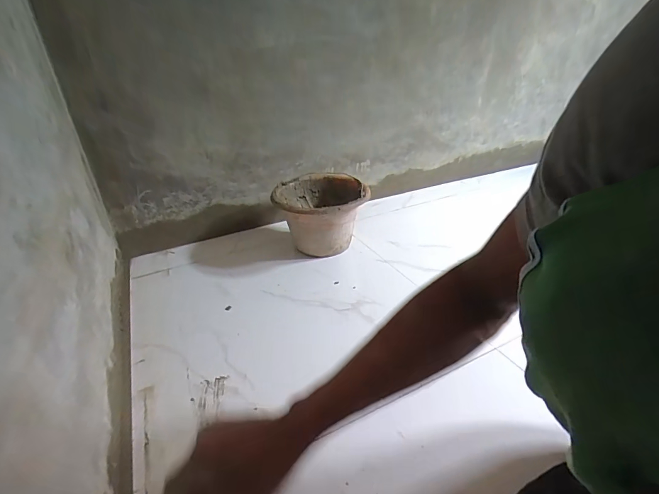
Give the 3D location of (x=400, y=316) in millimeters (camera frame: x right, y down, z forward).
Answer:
(81, 80, 404)

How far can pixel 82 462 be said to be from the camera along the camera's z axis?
379mm

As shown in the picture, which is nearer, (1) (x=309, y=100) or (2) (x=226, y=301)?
(2) (x=226, y=301)

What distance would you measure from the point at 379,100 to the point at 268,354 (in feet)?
3.13

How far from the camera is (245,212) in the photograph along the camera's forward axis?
3.641 ft

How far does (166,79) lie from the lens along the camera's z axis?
965 mm

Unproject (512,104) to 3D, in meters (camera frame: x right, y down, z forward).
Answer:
(0.795, -0.620, 1.522)

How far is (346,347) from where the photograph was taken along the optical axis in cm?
67.8

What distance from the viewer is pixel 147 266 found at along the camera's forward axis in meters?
0.96

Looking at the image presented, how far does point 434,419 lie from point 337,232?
505 mm

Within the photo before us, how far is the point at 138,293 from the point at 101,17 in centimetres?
68.5

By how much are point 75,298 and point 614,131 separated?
62.6 cm

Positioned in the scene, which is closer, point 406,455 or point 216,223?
point 406,455

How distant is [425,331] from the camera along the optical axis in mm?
407

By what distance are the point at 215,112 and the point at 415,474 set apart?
93.1cm

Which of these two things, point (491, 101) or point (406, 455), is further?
point (491, 101)

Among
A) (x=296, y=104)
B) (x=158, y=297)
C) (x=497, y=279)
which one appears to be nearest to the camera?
(x=497, y=279)

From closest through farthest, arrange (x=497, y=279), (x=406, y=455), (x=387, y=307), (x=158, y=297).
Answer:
(x=497, y=279) < (x=406, y=455) < (x=387, y=307) < (x=158, y=297)

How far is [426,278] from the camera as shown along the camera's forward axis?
86.3 centimetres

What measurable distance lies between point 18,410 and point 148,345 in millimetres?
421

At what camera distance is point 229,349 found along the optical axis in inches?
25.97

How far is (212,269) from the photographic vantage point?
3.078 ft

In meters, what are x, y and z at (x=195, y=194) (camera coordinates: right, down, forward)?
(-0.390, -0.153, 1.026)
